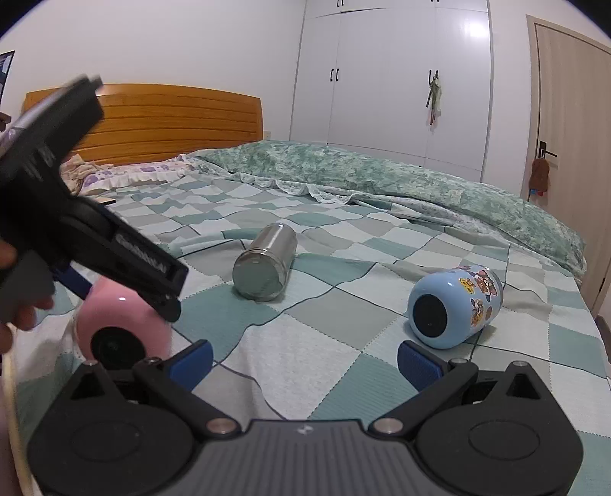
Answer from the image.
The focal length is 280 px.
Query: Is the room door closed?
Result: Yes, the room door is closed.
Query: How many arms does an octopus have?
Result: An octopus has eight arms.
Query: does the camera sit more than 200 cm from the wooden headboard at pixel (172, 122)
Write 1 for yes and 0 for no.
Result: 0
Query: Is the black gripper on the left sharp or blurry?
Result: The black gripper on the left looks blurry.
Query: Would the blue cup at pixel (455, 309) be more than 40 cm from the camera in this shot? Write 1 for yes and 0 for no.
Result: 0
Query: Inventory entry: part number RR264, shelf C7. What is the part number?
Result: The part number is RR264.
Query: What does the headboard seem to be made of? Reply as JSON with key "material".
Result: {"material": "wood"}
